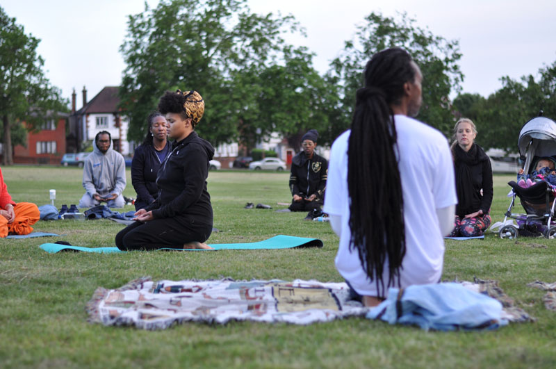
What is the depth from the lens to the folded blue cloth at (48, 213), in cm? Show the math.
Opposite edges: (39, 212), (58, 212)
True span parallel to the image plane ~ 34.7 cm
Span in the image = 58 - 39 = 19 px
Focal length ~ 610 px
Distance from the camera = focal length * true span / span in the image = 610 * 34.7 / 19 = 1114.1 cm
